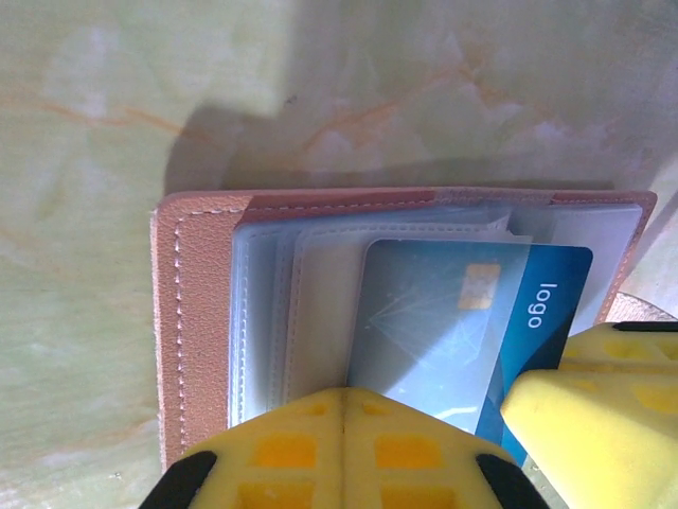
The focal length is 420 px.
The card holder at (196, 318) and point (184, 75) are 4.1 cm apart.
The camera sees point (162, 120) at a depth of 6.2 cm.
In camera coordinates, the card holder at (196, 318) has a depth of 7.5 cm.
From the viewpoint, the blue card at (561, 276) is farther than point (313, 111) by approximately 2.0 cm.
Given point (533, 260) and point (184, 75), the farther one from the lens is point (533, 260).
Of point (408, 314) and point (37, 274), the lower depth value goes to point (37, 274).
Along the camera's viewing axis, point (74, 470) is 7.8 cm out.
